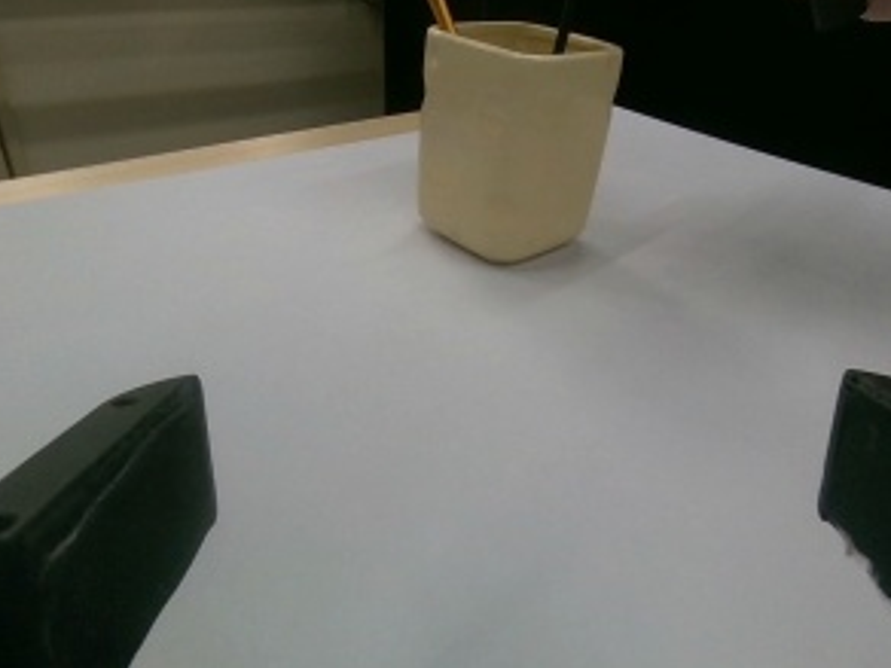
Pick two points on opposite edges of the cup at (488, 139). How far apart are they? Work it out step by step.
Actual size ≈ 9.9 cm
Opposite edges: (419, 135), (601, 148)
Apparent size = √((601 - 419)² + (148 - 135)²) = 182 px
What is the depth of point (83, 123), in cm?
135.6
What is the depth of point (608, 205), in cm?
45.8
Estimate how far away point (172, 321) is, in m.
0.294
